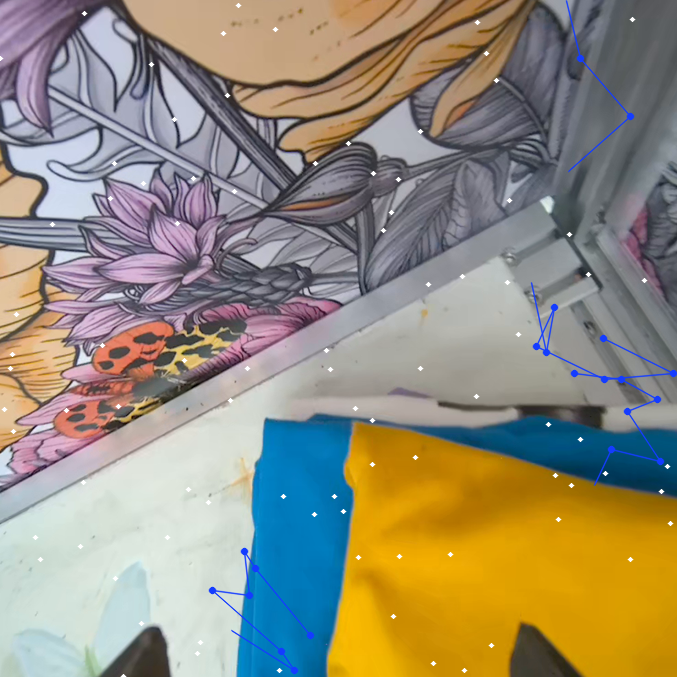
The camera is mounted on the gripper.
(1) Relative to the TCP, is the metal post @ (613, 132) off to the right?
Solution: Yes
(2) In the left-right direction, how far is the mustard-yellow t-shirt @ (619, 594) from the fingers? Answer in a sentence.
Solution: The arm's lateral step to align the jaws with the mustard-yellow t-shirt @ (619, 594) is 101mm right.
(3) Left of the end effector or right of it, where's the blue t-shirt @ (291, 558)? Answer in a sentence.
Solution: To center on the blue t-shirt @ (291, 558), the arm must translate left.
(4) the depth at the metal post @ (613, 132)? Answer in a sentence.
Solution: The estimated depth of the metal post @ (613, 132) from the camera is 231mm.
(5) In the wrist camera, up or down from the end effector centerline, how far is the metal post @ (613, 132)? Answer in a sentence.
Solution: The up/down offset of the metal post @ (613, 132) from the tool axis, in the tool frame, is 91mm up.
